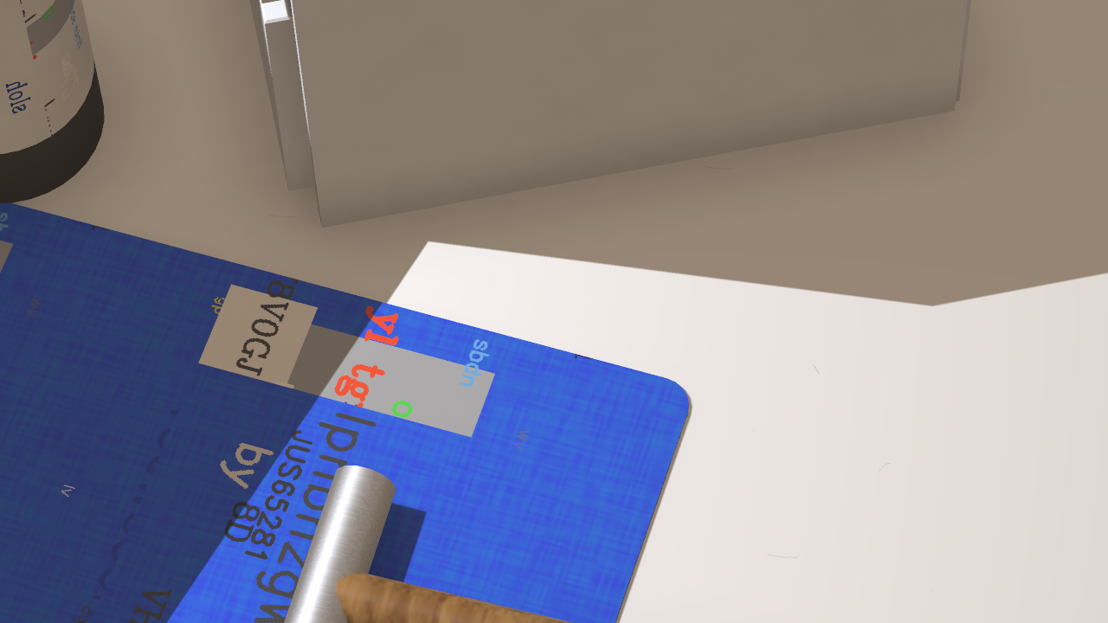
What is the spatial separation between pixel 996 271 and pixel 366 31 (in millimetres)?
306

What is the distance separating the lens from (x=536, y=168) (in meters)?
1.811

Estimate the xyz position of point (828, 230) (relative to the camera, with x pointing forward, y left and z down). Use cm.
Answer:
(181.1, -12.1, -3.6)

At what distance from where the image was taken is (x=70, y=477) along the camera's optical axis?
5.755ft

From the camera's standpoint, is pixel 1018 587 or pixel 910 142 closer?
pixel 1018 587

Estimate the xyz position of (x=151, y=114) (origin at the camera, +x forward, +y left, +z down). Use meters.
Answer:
(1.849, 0.181, -0.088)

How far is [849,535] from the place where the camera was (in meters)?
1.734

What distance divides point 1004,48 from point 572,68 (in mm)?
224

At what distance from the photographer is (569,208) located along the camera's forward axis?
181.9 cm

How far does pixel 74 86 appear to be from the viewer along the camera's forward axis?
178.7 centimetres

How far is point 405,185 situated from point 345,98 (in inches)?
3.13

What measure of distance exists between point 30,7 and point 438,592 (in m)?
0.297

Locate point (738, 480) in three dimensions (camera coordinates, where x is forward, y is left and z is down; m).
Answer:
(1.749, -0.078, 0.072)

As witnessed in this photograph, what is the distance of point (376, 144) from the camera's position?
5.803ft

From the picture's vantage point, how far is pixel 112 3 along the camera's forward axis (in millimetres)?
1880

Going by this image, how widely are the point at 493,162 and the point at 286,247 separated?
0.099 meters

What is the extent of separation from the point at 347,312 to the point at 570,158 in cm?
12.0

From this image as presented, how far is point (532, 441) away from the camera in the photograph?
1758 millimetres

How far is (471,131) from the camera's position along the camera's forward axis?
177.5 cm
